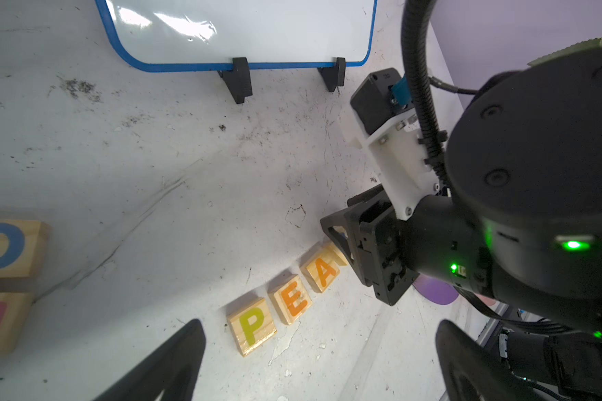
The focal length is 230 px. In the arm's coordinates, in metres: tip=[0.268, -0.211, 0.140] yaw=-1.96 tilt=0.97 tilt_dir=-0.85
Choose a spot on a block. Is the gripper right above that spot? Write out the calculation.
Block: pixel (252, 321)
Where the gripper would land: (248, 315)
Gap right in the image: about 0.004 m
Gap up in the image: about -0.004 m
Image right, in the arm's axes = (cos(yaw), sin(yaw)) = (cos(-1.96), sin(-1.96)) = (-0.379, -0.925)
Image up, in the arm's axes = (-sin(yaw), cos(yaw)) = (0.925, -0.379)
Move = gap right * image right + gap up * image up = 0.004 * (-0.379, -0.925) + (-0.004) * (0.925, -0.379) = (-0.005, -0.002) m
New position = tip + move = (0.268, -0.211) + (-0.005, -0.002) = (0.263, -0.213) m
Distance to move = sqrt((-0.005)^2 + (-0.002)^2) = 0.005 m
Lined up (within 0.02 m)? 0.005 < 0.02, so yes
